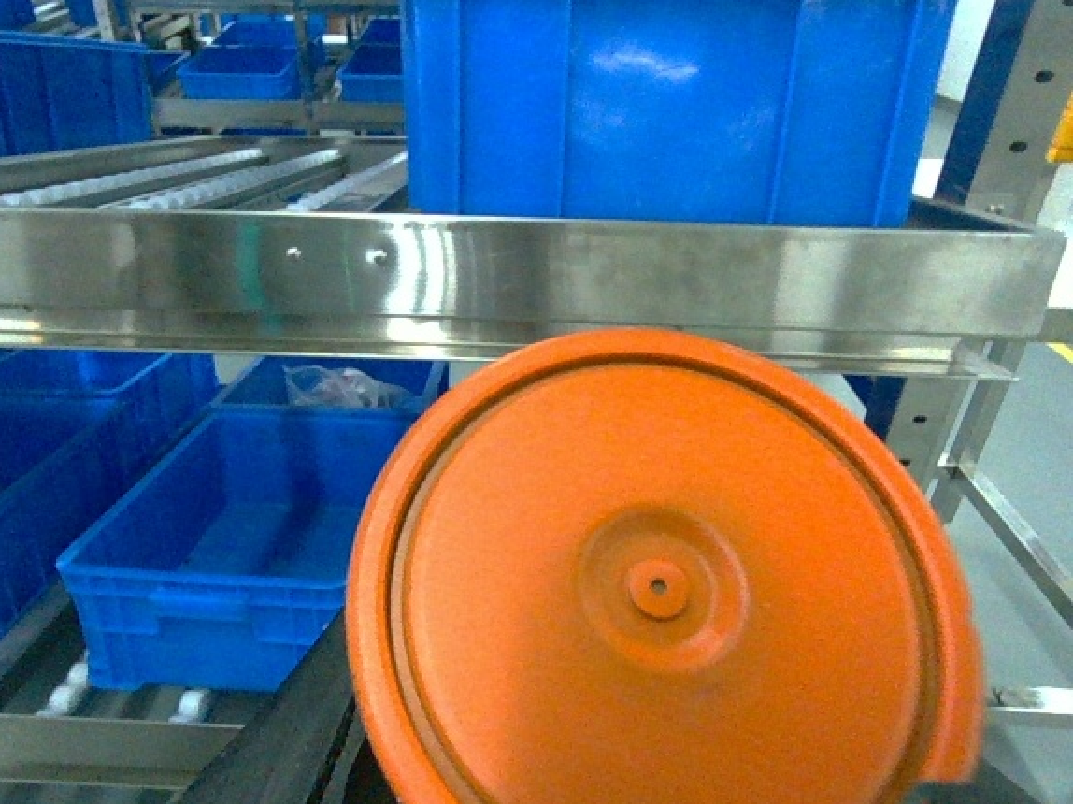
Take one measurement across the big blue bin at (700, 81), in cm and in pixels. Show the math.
Real size ≈ 32.1 cm
Endpoints: (402, 81), (935, 81)
Apparent size = 935 − 402 = 533 px
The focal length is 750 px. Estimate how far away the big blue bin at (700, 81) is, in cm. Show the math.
Depth = focal length × real size / apparent size = 750 × 32.1 / 533 = 45.2 cm
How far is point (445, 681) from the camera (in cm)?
6.5
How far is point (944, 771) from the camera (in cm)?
6.3
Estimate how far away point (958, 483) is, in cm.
148.6
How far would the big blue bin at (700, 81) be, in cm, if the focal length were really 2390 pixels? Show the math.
Depth = focal length × real size / apparent size = 2390 × 32.1 / 533 = 143.9 cm
